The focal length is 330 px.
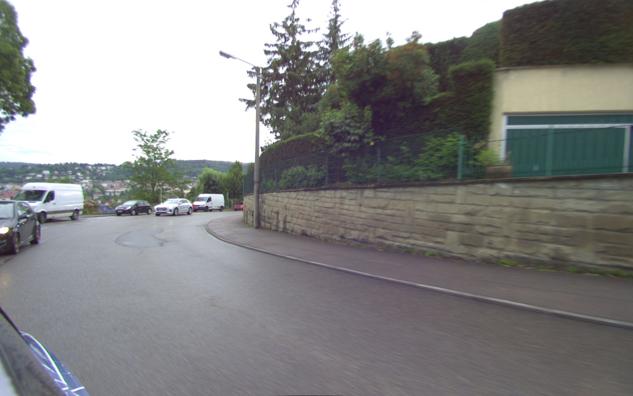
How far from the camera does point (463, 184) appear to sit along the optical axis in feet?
25.4

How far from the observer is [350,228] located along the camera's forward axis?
1048cm

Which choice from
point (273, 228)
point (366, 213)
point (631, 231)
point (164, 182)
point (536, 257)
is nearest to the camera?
point (631, 231)

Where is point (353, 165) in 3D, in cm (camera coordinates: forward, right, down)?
(1036, 133, -97)

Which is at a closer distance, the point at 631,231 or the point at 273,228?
the point at 631,231

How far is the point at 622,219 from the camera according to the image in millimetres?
5789

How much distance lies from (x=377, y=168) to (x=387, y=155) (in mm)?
701

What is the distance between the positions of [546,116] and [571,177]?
2297 mm

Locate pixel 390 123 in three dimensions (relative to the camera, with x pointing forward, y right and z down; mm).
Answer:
(10336, 2493, -2241)

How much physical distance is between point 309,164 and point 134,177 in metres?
39.2

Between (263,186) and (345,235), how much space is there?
8230mm

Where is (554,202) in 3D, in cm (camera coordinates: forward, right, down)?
(646, 477, 10)

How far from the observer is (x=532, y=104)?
790cm

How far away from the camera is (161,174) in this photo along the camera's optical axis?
4349cm

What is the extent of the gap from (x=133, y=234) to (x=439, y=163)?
12.1 meters

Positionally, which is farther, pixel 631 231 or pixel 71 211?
pixel 71 211

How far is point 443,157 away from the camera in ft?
28.3

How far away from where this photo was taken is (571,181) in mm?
6274

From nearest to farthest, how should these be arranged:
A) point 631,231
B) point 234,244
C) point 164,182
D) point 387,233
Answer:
point 631,231
point 387,233
point 234,244
point 164,182

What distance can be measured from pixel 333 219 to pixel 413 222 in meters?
3.16

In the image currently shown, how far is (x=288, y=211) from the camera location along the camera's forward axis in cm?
1388

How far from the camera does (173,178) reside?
45.5 meters

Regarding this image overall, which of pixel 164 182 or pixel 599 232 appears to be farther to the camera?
pixel 164 182
